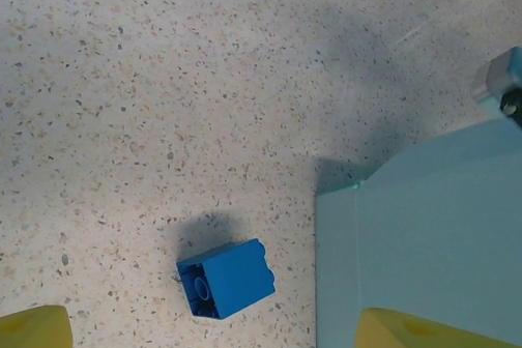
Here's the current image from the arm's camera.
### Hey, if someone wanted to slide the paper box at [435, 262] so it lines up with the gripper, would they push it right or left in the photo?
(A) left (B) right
A

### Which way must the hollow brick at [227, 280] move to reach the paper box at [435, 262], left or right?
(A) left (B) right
B

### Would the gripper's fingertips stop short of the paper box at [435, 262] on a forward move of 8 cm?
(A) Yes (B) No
A

